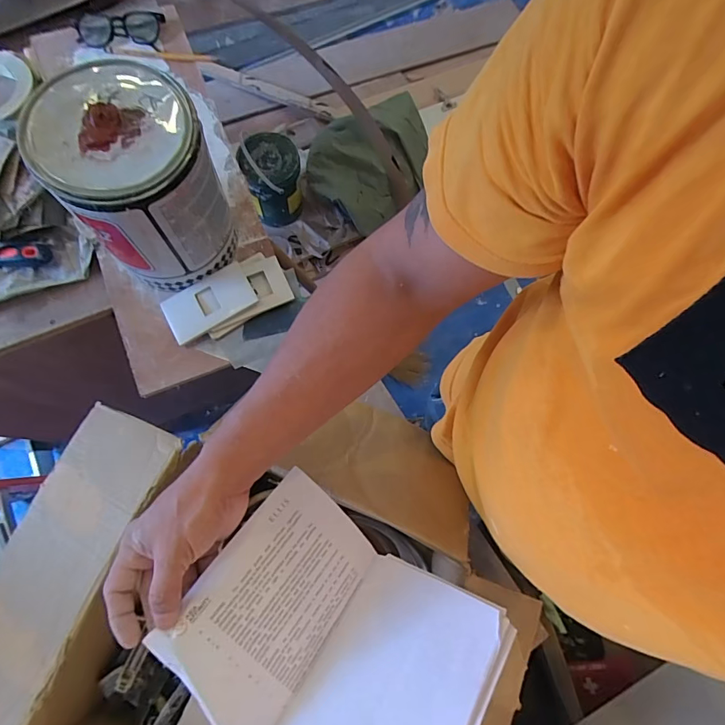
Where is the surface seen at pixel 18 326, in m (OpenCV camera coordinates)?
(-0.470, -0.049, 0.601)

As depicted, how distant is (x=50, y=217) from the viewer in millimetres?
589

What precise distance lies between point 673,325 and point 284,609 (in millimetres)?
395

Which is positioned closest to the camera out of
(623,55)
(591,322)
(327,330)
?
(623,55)

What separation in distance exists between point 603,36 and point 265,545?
42.7cm

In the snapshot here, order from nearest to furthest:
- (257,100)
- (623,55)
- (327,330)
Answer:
(623,55), (327,330), (257,100)

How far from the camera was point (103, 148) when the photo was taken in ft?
1.37

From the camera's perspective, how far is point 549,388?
313mm

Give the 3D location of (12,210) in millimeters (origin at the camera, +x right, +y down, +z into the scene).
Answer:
(-459, -200, 578)

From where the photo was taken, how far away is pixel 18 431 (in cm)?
86.3

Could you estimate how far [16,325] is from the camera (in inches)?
23.61

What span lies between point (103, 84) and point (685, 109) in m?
0.49

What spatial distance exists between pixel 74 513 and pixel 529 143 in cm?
58.6

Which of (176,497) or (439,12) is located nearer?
(176,497)

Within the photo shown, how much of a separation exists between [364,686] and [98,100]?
1.962ft

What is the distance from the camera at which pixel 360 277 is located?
0.35 metres

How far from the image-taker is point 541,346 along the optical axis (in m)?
0.33

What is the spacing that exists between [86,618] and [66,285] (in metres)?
0.42

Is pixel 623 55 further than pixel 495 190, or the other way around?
pixel 495 190

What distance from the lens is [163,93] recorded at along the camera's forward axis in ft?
1.40

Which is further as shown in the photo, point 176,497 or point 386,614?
point 386,614

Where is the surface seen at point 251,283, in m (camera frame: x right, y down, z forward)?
(-0.150, -0.106, 0.593)

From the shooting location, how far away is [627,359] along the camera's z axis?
20.5cm
